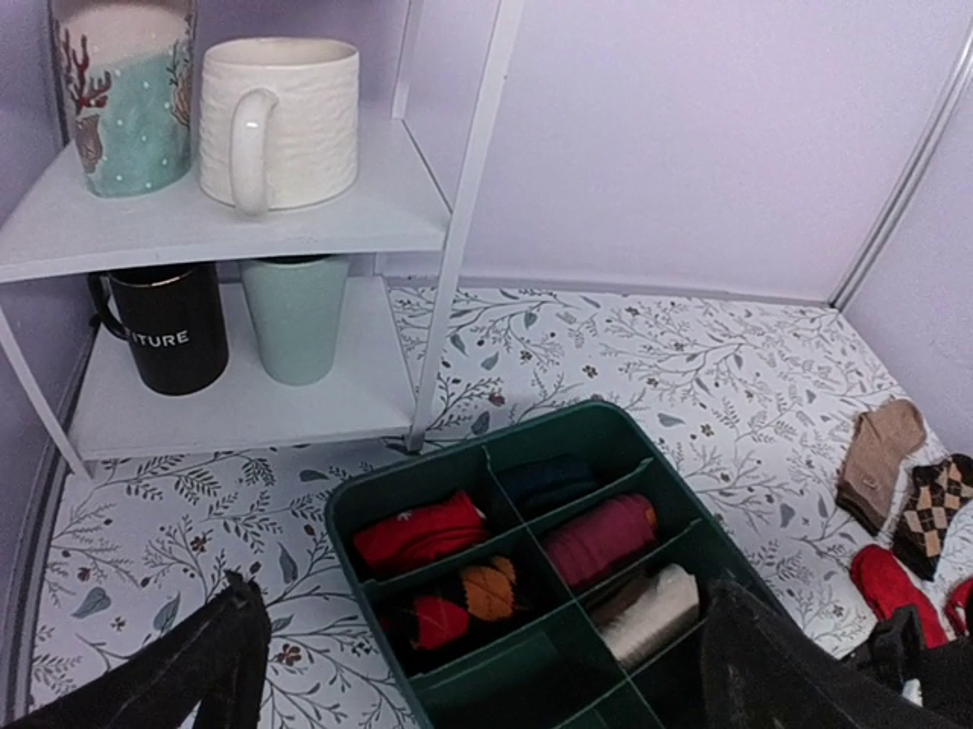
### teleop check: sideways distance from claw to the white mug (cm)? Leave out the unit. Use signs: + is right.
-10.6

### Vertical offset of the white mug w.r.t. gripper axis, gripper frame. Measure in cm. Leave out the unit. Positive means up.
9.6

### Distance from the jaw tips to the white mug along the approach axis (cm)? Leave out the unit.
20.1

